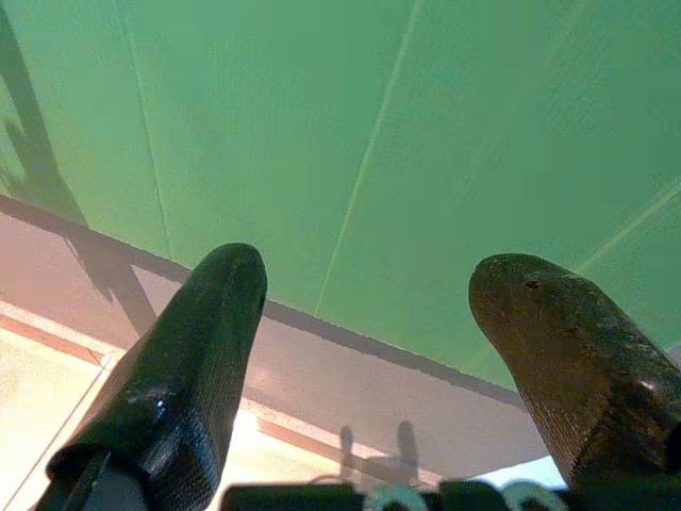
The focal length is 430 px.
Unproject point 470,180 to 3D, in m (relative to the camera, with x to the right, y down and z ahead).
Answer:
(0.054, -0.028, 0.173)

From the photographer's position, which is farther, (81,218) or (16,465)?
(16,465)

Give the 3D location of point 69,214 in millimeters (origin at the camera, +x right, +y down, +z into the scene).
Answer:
(-197, -24, 310)

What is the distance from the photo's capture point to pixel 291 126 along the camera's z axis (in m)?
0.182

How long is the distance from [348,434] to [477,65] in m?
0.533

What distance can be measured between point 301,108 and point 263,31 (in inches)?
1.24

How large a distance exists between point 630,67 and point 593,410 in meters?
0.114

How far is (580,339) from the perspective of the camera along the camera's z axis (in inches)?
2.58

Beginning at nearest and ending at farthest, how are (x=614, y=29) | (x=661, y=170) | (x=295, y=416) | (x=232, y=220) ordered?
(x=614, y=29), (x=661, y=170), (x=232, y=220), (x=295, y=416)

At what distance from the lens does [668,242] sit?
16.5cm

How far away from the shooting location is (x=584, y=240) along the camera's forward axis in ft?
0.580

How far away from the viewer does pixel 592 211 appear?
6.53 inches

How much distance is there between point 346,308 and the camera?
0.897 ft

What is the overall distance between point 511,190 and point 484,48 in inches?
2.27

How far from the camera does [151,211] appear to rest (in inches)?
10.44

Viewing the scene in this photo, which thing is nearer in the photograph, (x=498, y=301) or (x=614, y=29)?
(x=498, y=301)

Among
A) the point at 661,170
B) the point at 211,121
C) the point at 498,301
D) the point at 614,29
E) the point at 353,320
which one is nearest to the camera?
the point at 498,301

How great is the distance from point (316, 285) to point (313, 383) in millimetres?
217

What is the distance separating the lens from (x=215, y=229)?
0.839 feet

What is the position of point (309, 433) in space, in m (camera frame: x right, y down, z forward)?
(-0.044, 0.275, 0.629)

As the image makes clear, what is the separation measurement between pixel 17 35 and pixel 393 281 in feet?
0.710

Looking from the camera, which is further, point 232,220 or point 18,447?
point 18,447

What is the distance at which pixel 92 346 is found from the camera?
2.172ft
